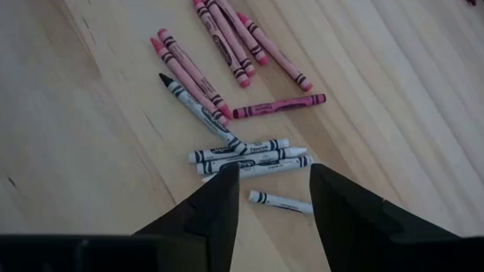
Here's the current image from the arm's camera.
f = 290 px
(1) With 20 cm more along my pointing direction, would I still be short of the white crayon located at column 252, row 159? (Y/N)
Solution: N
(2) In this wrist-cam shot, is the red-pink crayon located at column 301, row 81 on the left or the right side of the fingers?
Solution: Right
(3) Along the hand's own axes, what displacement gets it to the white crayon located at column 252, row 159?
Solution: Left 0.9 cm; down 5.3 cm; forward 10.8 cm
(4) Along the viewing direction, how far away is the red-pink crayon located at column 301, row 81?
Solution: Roughly 24.9 cm
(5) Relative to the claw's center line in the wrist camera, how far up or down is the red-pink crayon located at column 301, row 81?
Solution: Up 0.1 cm
